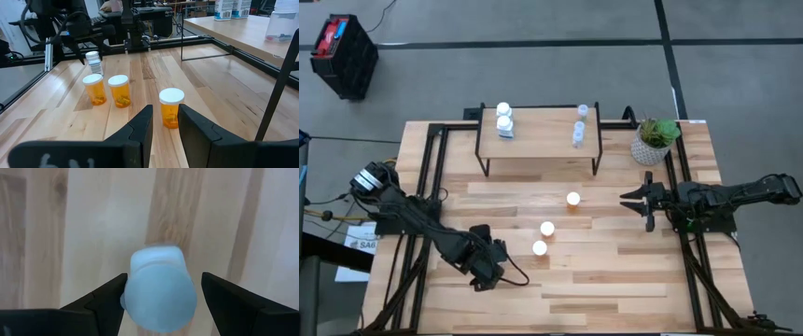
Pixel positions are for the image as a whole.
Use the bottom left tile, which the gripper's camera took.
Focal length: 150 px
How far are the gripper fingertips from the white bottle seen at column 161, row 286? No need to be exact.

About 3cm.

